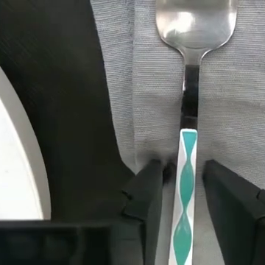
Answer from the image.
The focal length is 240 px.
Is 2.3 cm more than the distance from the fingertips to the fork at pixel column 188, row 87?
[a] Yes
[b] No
[b]

